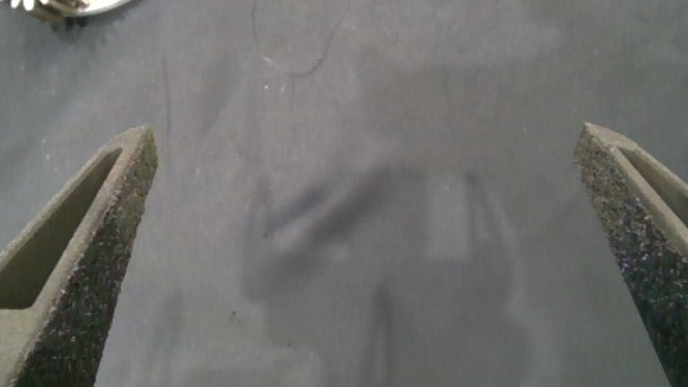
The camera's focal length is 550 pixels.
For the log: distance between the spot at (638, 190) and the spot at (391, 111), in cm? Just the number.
17.8
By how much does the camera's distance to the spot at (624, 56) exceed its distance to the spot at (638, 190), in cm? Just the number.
16.2
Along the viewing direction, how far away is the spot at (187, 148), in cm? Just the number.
28.1
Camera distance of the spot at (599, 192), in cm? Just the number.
12.0
